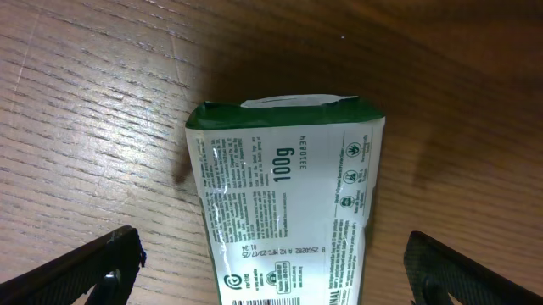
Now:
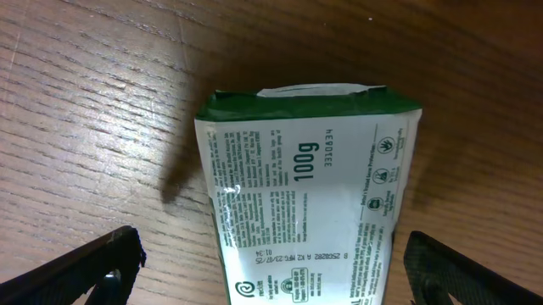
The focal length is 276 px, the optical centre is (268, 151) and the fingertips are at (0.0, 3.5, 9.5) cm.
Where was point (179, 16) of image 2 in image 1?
[172, 35]
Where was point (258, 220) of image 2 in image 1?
[243, 218]
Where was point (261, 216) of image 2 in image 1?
[246, 214]
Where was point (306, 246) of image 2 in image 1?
[287, 241]
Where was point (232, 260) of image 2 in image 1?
[221, 254]
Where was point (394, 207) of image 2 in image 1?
[365, 204]
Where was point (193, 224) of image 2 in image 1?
[185, 224]
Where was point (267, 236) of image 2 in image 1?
[252, 232]
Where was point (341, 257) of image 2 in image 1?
[319, 251]
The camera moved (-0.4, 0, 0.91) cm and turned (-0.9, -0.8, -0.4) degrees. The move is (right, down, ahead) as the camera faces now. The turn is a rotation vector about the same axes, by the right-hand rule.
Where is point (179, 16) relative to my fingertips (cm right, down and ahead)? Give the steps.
Same point in image 1: (172, 35)
Lens distortion: small
Without the rotation = (172, 35) rotated by (0.9, 0.8, 0.4) degrees = (176, 30)
Parallax in y = 30 - 16 = 14 px
Pixels from centre = 30 - 151 = -121 px
Depth = (focal length × move down - pixels from centre × move ahead) / parallax = (276 × 0 - (-121) × 0.91) / 14 = (0 - (-110.11)) / 14 = 110.11 / 14 = 7.9 cm
Right of the camera = (x - centre x) × depth / focal length = (179 - 268) × 7.9 / 276 = -2.5 cm
Down from the camera = (y - centre y) × depth / focal length = (16 - 151) × 7.9 / 276 = -3.9 cm
From the fingertips = (right, down, depth) - fingertips = (-2.5, -3.9, 7.9) - (0.0, 3.5, 9.5) = (-2.5, -7.4, -1.6) cm
Is that point where the fingertips would close? no
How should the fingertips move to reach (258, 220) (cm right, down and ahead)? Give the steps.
Same point in image 1: (243, 218)
Lens distortion: small
Without the rotation = (243, 218) rotated by (0.9, 0.8, 0.4) degrees = (247, 213)
Parallax in x = 247 - 258 = -11 px
Pixels from centre = 247 - 268 = -21 px
Depth = (focal length × move right - pixels from centre × move ahead) / parallax = (276 × (-0.4) - (-21) × 0.91) / (-11) = (-110.4 - (-19.11)) / (-11) = -91.29 / (-11) = 8.3 cm
Right of the camera = (x - centre x) × depth / focal length = (258 - 268) × 8.3 / 276 = -0.3 cm
Down from the camera = (y - centre y) × depth / focal length = (220 - 151) × 8.3 / 276 = 2.1 cm
From the fingertips = (right, down, depth) - fingertips = (-0.3, 2.1, 8.3) - (0.0, 3.5, 9.5) = (-0.3, -1.4, -1.2) cm
Is that point where the fingertips would close? maybe
